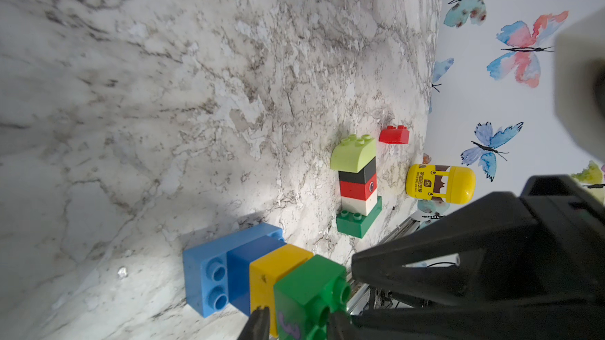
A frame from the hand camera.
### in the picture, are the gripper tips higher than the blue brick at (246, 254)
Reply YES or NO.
NO

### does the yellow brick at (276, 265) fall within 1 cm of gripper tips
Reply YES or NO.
NO

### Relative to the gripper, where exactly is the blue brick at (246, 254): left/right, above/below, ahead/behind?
left by 2.7 cm, up by 0.0 cm and forward by 3.6 cm

